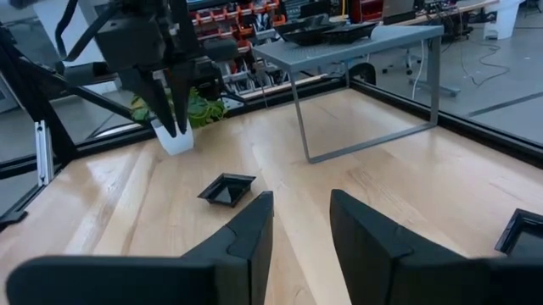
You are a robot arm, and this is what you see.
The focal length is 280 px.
Does reaching the small square black plate at (229, 187) mean moving the hand left or right?
=> left
Estimate the distance between the camera and the small square black plate at (229, 187). (Unit: mm)
=> approx. 392 mm
